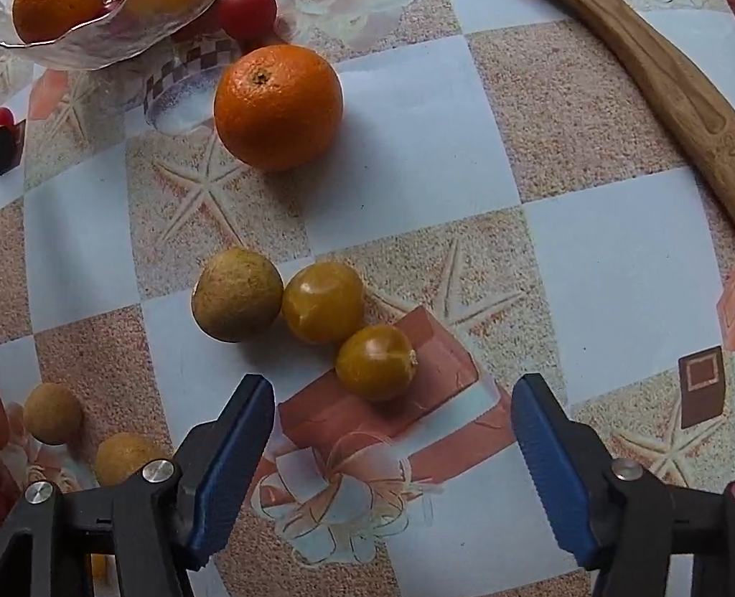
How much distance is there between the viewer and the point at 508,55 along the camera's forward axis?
0.127m

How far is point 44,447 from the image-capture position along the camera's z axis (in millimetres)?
150

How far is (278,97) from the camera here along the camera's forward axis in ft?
0.345

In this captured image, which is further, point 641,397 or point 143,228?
point 143,228

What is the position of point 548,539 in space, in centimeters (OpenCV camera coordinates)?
(5.8, 8.2, 12.2)

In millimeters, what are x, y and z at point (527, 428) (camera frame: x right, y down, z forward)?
(39, 33, 102)

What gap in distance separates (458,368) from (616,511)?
6.9 cm

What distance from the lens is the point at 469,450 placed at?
12.7 centimetres

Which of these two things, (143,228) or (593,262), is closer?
(593,262)

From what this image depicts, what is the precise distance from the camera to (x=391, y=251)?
13.2 centimetres

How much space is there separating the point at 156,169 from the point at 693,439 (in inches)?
8.37

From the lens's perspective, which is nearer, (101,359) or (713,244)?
(713,244)

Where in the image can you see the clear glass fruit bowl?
[65,31]

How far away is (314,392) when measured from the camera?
0.439ft

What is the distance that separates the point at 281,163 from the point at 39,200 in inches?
4.91

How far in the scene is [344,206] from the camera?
13.4 centimetres

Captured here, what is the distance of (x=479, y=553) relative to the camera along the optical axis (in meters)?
0.125

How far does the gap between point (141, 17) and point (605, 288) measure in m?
0.175
